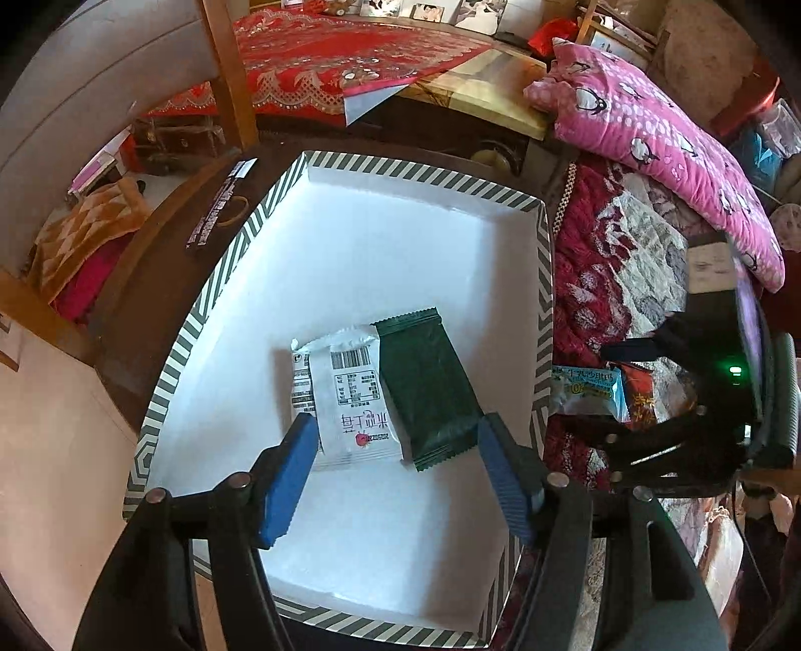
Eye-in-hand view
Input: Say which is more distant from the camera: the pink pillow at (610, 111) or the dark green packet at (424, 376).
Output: The pink pillow is further.
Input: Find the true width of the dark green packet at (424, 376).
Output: Around 4.8 cm across.
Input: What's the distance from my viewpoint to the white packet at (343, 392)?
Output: Approximately 16.9 cm.
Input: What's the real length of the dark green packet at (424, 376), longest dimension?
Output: around 9.6 cm
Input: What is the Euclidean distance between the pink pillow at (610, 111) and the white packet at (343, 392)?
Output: Best guess: 50.5 cm.
